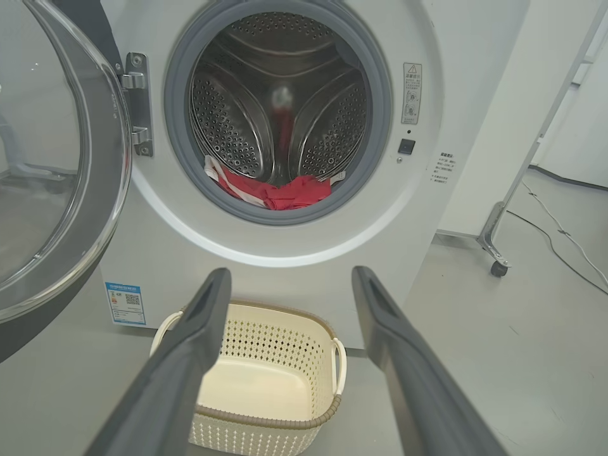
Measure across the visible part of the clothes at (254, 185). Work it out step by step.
Real size: about 19.2 cm
Opposite edges: (210, 177), (324, 198)
Size in pixels = sqrt((324 - 210)^2 + (198 - 177)^2) = 116 px
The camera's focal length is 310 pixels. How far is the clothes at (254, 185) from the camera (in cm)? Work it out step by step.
Depth = focal length * real size / size in pixels = 310 * 19.2 / 116 = 51.3 cm
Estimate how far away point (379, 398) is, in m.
0.610
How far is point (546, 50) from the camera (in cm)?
86.6
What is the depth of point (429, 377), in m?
0.072
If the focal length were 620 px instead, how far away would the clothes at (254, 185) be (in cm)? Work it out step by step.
Depth = focal length * real size / size in pixels = 620 * 19.2 / 116 = 102.6 cm
